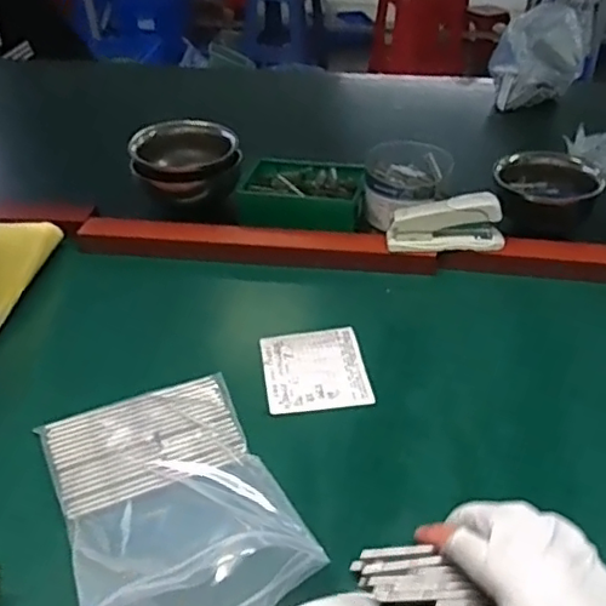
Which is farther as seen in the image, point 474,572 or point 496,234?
point 496,234

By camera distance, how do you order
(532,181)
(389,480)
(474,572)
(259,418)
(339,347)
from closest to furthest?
(474,572) < (389,480) < (259,418) < (339,347) < (532,181)

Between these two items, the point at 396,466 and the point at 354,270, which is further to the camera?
the point at 354,270

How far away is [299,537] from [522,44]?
2.993ft

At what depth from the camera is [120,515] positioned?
0.480m

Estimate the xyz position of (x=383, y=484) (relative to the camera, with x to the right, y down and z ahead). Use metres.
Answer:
(0.063, 0.139, 0.514)

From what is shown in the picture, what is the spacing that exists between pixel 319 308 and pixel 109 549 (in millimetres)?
329

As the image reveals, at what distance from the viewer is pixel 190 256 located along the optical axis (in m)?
0.805

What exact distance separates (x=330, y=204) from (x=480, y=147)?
514mm

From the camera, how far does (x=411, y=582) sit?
426 mm

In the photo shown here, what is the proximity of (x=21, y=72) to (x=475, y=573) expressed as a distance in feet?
4.951

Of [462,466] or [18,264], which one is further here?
[18,264]

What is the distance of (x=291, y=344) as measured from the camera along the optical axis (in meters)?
0.647

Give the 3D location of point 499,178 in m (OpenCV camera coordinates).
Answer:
(0.236, -0.148, 0.805)

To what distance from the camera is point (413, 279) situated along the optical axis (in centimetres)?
71.7

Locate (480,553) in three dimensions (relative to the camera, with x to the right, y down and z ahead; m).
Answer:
(0.111, 0.156, 0.410)

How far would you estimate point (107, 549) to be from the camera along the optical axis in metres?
0.442

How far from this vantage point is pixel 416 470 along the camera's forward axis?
522 millimetres

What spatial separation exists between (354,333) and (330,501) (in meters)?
0.201

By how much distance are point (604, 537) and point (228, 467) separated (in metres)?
0.279

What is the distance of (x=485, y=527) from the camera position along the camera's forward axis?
0.426 m

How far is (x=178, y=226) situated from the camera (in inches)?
32.74

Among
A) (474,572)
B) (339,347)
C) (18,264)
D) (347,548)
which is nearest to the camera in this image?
(474,572)
